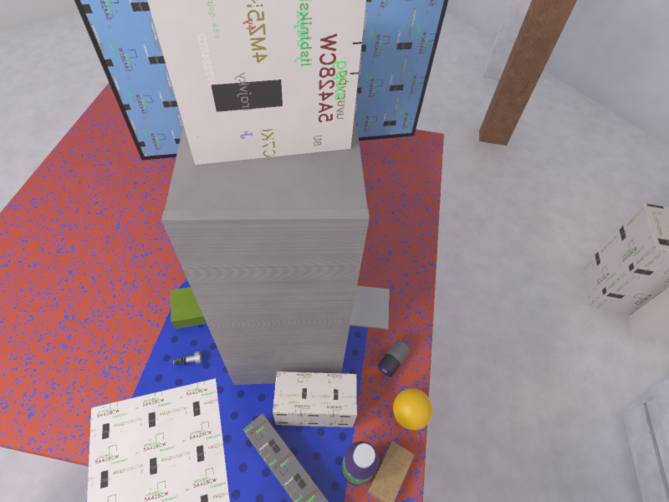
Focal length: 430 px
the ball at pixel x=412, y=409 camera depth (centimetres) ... 70.6
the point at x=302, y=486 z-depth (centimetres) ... 65.3
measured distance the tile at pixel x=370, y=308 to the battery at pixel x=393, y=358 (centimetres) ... 12.3
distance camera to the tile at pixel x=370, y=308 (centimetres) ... 87.5
